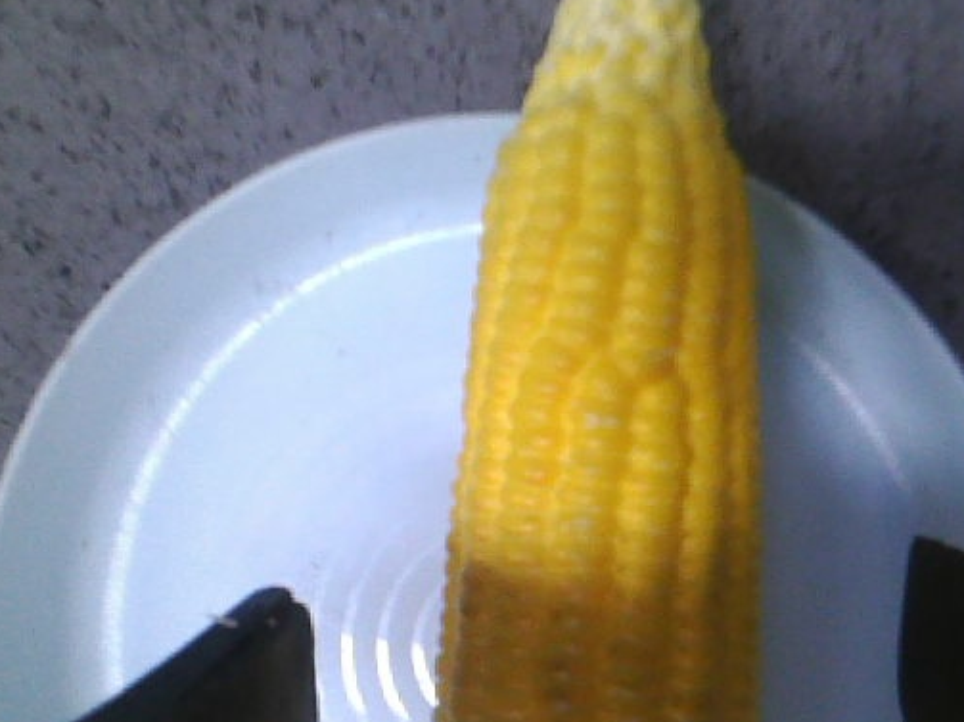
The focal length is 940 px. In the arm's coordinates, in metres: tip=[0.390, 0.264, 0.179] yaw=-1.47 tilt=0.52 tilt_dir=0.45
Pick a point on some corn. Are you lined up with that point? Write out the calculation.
Corn: pixel (595, 715)
Going straight down, the gripper lands at: (623, 647)
Gap right in the image: about -0.004 m
Gap up in the image: about -0.008 m
Image right, in the arm's axes = (cos(yaw), sin(yaw)) = (cos(-1.47), sin(-1.47)) = (0.101, -0.995)
Image up, in the arm's axes = (-sin(yaw), cos(yaw)) = (0.995, 0.101)
Move = gap right * image right + gap up * image up = -0.004 * (0.101, -0.995) + (-0.008) * (0.995, 0.101) = (-0.008, 0.003) m
Target = tip + move = (0.390, 0.264) + (-0.008, 0.003) = (0.382, 0.267) m
Distance to move = sqrt((-0.008)^2 + 0.003^2) = 0.009 m
Lined up (within 0.02 m)? 0.009 < 0.02, so yes
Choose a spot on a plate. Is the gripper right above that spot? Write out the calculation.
Plate: pixel (242, 428)
Going straight down, the gripper lands at: (623, 647)
Gap right in the image: about -0.082 m
Gap up in the image: about 0.034 m
Image right, in the arm's axes = (cos(yaw), sin(yaw)) = (cos(-1.47), sin(-1.47)) = (0.101, -0.995)
Image up, in the arm's axes = (-sin(yaw), cos(yaw)) = (0.995, 0.101)
Move = gap right * image right + gap up * image up = -0.082 * (0.101, -0.995) + 0.034 * (0.995, 0.101) = (0.026, 0.085) m
Target = tip + move = (0.390, 0.264) + (0.026, 0.085) = (0.416, 0.349) m
Distance to move = sqrt(0.026^2 + 0.085^2) = 0.089 m
Lined up (within 0.02 m)? 0.089 >= 0.02, so no
